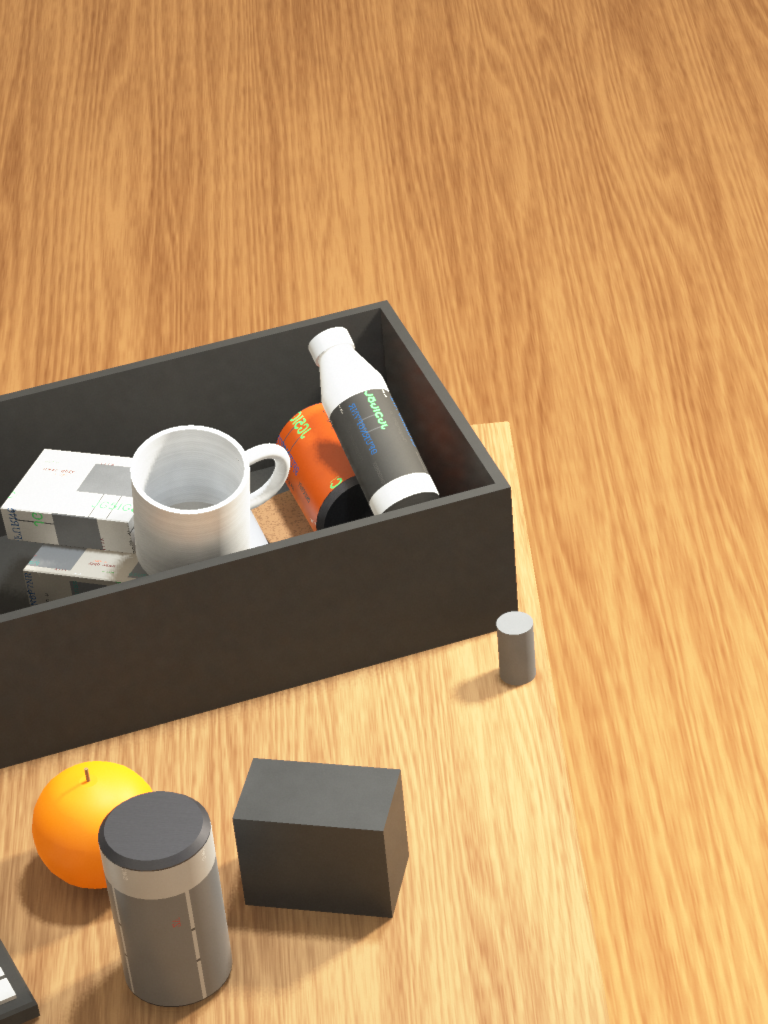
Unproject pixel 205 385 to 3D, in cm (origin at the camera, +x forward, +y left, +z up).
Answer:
(194.8, 13.2, 9.4)

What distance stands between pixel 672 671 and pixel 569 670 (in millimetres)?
107

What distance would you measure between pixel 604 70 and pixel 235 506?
87.21 inches

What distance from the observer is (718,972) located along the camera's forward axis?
238.8cm

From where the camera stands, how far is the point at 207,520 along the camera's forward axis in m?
1.714

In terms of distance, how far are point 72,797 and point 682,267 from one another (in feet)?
6.206

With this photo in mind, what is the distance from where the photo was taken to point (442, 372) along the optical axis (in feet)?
10.521

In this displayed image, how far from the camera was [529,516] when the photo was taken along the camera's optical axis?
2.960m

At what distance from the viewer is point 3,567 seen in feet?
6.342

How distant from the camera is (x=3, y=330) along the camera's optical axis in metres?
3.362

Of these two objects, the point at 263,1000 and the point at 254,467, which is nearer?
the point at 263,1000

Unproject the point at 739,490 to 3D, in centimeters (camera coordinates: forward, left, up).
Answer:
(296.9, -40.2, 2.4)

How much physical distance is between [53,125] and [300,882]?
7.735 ft

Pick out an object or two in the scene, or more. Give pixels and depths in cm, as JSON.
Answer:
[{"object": "mug", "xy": [196, 484], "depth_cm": 179.7}, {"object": "bottle", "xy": [369, 426], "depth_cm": 179.1}]

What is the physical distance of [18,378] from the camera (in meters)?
3.269

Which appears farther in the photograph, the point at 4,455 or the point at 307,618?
the point at 4,455

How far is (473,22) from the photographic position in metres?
3.959

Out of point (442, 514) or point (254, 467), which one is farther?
point (254, 467)
